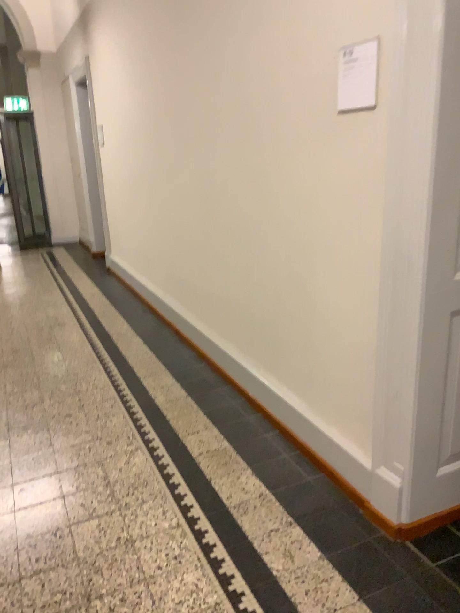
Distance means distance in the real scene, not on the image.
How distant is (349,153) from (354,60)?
313 mm

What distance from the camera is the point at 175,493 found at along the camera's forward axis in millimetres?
2178

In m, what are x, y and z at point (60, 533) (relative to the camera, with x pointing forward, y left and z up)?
(1.98, 0.66, -0.91)

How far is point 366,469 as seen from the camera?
200 cm

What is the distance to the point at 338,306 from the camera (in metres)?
2.08

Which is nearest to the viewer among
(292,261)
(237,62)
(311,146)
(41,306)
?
(311,146)

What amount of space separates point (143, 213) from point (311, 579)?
3.63 meters

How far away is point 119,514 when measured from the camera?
2.08 m

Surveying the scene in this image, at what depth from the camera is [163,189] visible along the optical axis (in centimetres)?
408

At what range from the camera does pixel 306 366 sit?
238cm

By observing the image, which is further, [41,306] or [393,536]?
[41,306]

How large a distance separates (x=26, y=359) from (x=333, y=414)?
2416mm

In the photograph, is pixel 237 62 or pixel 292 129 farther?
pixel 237 62

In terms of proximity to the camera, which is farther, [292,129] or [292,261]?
[292,261]

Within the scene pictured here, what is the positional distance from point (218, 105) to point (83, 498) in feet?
7.08

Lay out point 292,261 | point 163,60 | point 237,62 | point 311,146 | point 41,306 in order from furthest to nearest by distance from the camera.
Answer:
1. point 41,306
2. point 163,60
3. point 237,62
4. point 292,261
5. point 311,146

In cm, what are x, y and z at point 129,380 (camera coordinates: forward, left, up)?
(329, 64, -52)

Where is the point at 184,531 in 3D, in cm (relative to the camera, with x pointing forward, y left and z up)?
(198, 17, -90)

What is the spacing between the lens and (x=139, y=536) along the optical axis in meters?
1.96

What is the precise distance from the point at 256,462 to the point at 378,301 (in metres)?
1.07

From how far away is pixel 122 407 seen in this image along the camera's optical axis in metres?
2.97

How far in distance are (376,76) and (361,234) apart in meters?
0.54

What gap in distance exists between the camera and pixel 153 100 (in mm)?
3982
